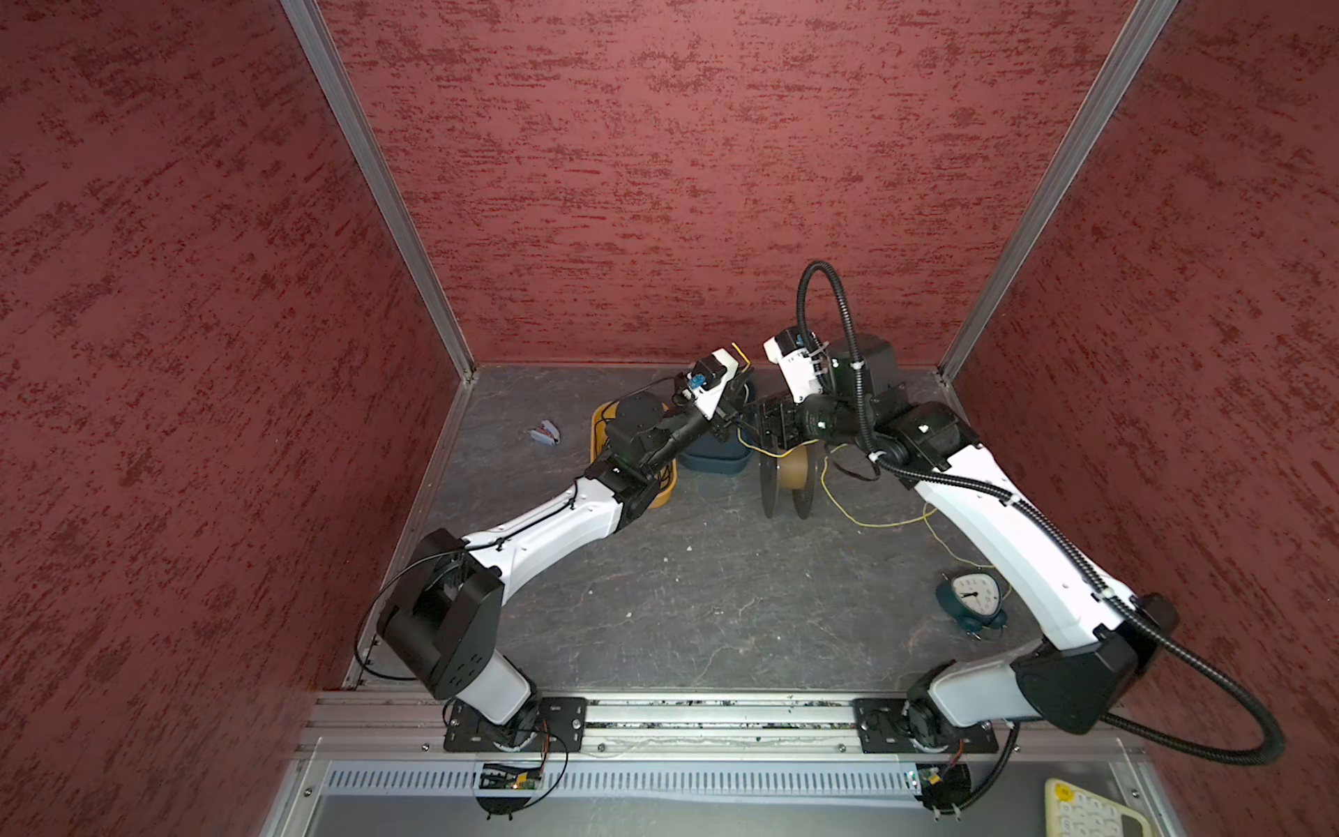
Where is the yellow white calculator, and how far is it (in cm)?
(1070, 810), 67.7 cm
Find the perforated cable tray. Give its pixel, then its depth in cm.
(458, 783), 72.2 cm
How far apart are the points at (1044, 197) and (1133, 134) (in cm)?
15.7
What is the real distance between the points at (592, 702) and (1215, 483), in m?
0.910
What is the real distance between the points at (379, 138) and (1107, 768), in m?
1.514
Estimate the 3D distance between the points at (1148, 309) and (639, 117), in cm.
82.3
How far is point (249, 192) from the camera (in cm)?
65.1
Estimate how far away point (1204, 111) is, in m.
0.657
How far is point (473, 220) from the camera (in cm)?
98.2
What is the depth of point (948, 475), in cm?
47.4
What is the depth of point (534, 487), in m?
1.032
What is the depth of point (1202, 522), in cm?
65.8
